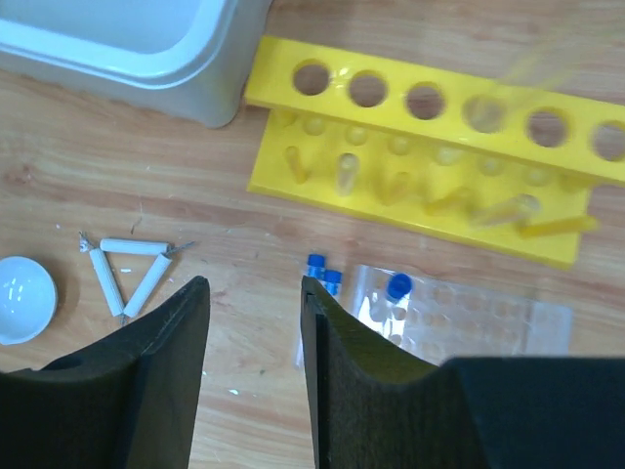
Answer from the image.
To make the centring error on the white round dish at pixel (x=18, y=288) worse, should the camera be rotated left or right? right
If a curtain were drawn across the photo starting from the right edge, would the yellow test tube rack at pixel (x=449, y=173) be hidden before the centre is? yes
